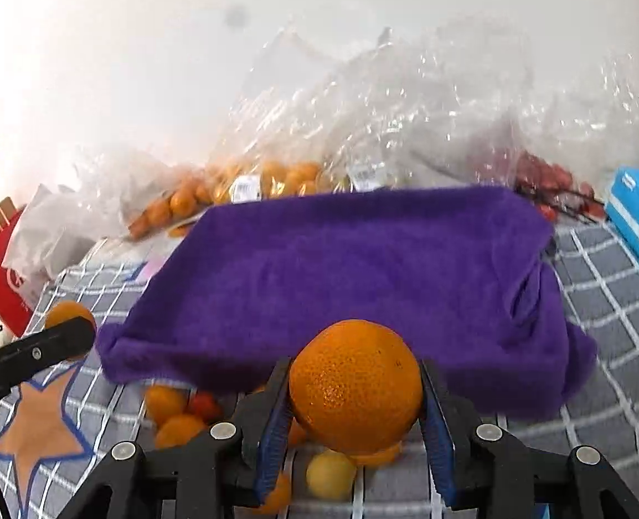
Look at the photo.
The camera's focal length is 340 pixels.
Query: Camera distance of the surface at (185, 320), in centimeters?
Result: 29.0 cm
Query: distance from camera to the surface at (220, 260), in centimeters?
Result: 34.6 cm
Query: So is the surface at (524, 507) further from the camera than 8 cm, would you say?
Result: no
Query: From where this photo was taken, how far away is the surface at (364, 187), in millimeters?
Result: 367 mm
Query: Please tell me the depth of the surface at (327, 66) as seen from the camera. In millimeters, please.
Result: 359 mm
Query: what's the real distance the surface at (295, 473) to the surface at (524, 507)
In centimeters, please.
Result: 15.8 cm
